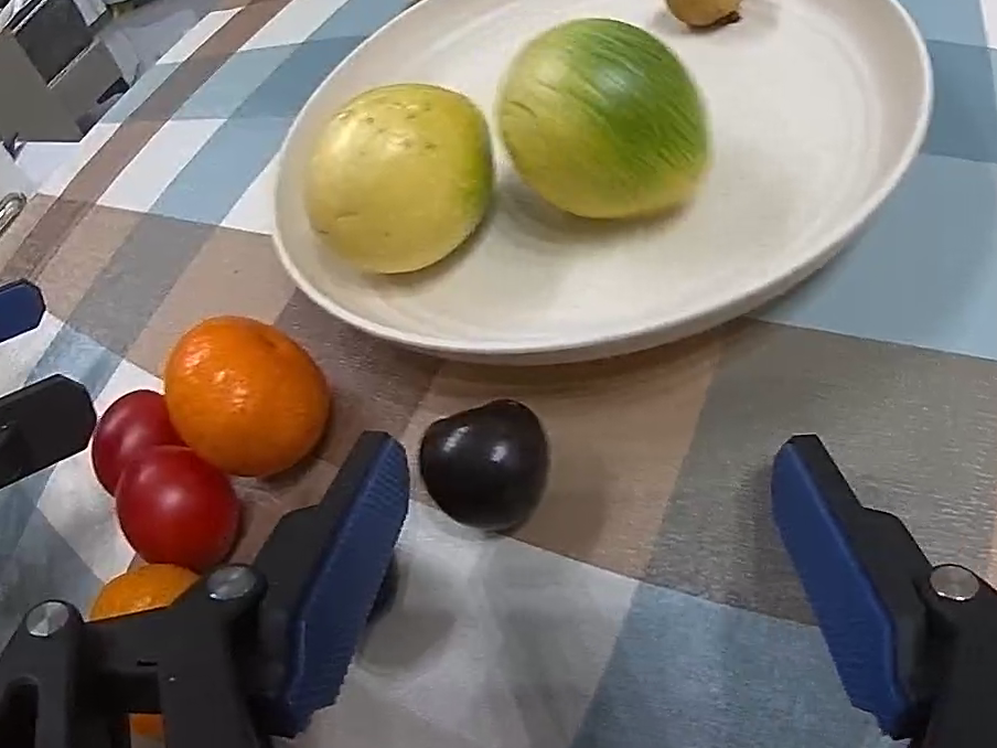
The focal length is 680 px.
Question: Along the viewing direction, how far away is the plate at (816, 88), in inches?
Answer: 7.6in

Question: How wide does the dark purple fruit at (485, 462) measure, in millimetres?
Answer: 25mm

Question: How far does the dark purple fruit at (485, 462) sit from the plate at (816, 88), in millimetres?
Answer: 146mm

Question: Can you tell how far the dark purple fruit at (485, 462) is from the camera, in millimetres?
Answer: 122mm

